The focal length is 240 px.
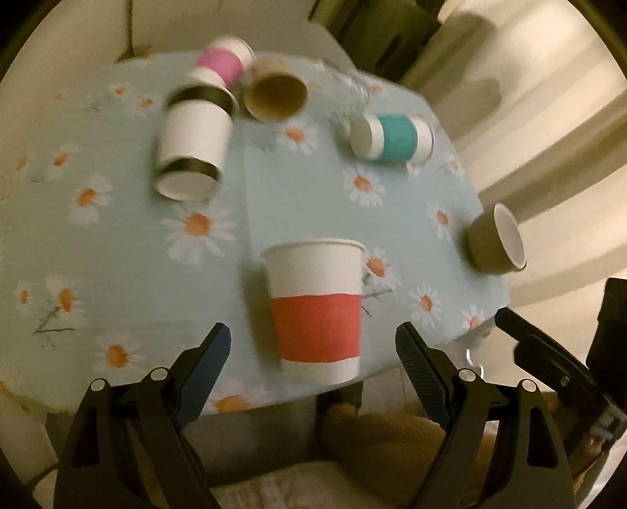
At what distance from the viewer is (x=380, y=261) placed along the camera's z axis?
243 millimetres

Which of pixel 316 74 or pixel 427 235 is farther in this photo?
pixel 316 74

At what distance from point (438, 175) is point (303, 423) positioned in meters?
0.64

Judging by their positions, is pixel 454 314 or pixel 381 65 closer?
pixel 454 314

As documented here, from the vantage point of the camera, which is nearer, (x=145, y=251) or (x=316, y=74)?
(x=145, y=251)

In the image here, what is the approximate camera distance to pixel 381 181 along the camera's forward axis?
0.28 m

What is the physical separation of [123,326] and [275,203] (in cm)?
17.6

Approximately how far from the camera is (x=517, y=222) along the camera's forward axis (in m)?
0.58

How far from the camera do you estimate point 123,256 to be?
6.20 inches

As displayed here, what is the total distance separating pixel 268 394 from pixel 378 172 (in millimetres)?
274

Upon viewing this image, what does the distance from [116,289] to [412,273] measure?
0.951ft

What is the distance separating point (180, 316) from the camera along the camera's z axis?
164 millimetres

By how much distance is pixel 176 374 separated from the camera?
0.07 meters

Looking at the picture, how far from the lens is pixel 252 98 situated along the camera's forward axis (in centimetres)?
22.1

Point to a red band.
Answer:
(316,309)

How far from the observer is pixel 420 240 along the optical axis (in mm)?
275

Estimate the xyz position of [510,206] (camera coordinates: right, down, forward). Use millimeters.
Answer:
(645, -184, 596)

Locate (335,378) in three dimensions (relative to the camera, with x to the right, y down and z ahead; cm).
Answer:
(1.3, 7.3, 14.0)
